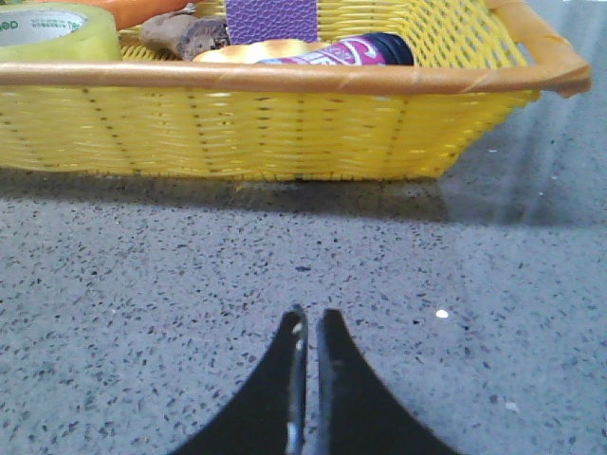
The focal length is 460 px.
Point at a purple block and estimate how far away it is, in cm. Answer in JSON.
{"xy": [256, 21], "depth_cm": 30.4}
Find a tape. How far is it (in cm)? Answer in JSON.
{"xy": [49, 30], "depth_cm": 30.8}
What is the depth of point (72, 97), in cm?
18.2
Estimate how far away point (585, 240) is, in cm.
20.5
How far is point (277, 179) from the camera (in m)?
0.228
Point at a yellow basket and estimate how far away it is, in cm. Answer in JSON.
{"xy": [137, 114], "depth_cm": 18.8}
